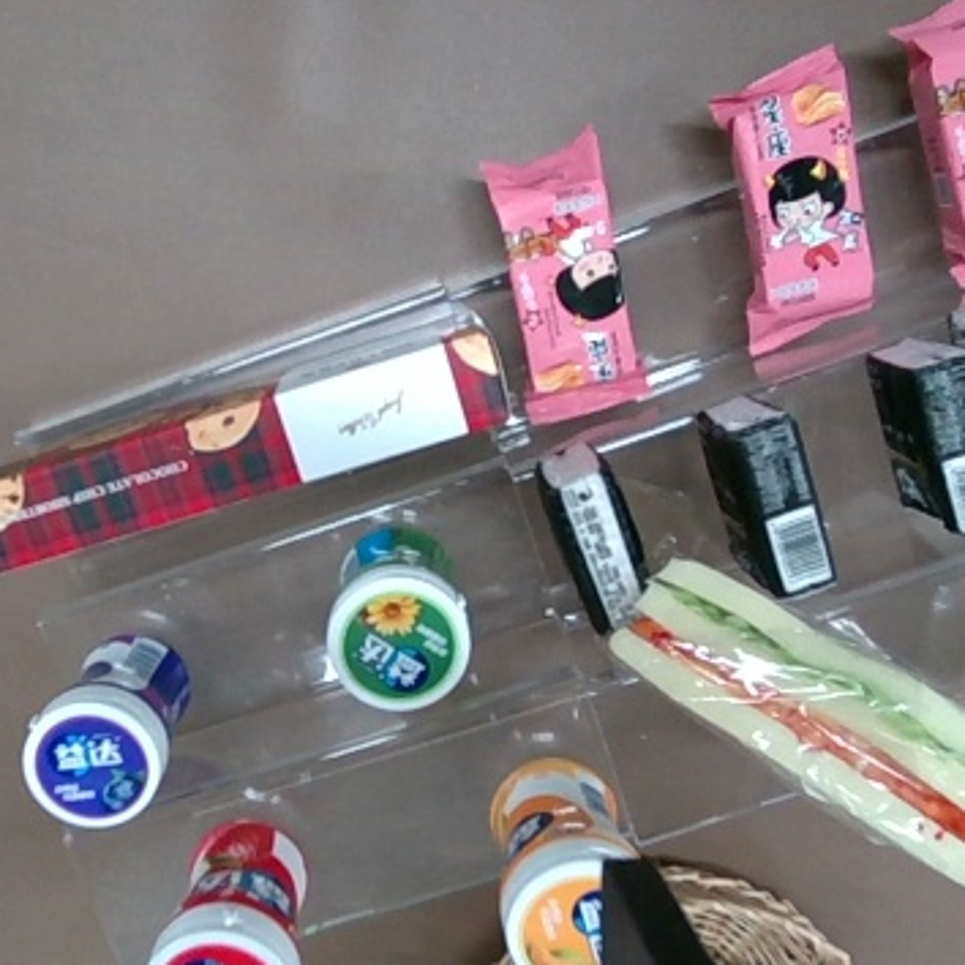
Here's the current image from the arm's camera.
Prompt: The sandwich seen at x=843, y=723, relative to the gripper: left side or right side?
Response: right

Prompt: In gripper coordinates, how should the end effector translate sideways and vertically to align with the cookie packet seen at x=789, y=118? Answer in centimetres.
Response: right 19.0; up 18.2

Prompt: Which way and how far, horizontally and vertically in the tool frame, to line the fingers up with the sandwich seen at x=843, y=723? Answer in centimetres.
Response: right 16.9; down 4.4

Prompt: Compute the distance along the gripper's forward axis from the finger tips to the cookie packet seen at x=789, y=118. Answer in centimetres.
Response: 32.3

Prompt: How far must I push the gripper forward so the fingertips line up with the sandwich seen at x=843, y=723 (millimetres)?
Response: 194

